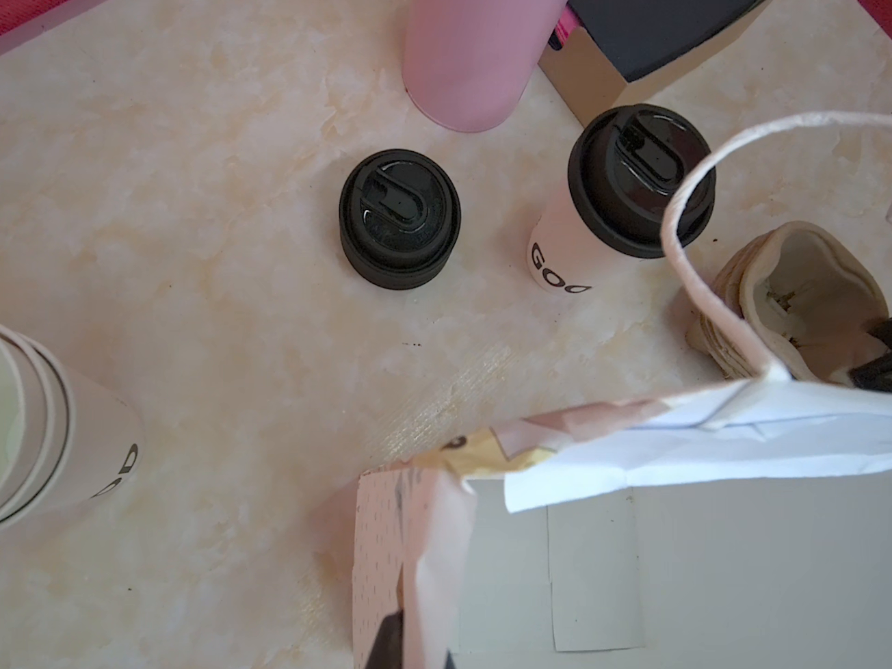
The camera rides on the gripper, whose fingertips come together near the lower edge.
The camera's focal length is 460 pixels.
<question>How far must the arm move sideways so the gripper is aligned with the lid at pixel (641, 177)? I need it in inches. Positive means right.</question>
<answer>5.3</answer>
<question>What's the along-axis gap between the gripper tips and the lid at pixel (641, 177)? I need it in inches.</question>
<answer>8.4</answer>
